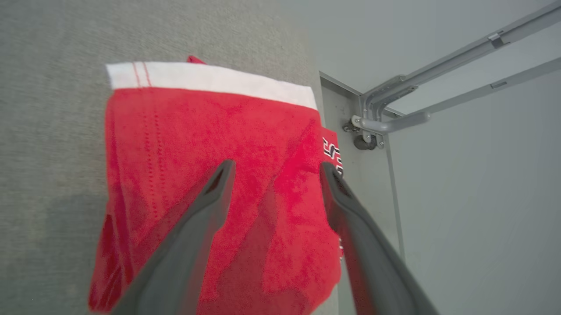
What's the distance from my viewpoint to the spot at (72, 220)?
Maybe 11.4 cm.
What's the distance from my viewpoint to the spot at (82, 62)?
Maybe 13.3 cm.
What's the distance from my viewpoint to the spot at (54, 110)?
Maybe 12.0 cm.
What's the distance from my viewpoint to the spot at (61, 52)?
Maybe 12.8 cm.
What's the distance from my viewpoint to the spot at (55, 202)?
Maybe 11.2 cm.
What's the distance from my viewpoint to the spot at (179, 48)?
Maybe 17.5 cm.
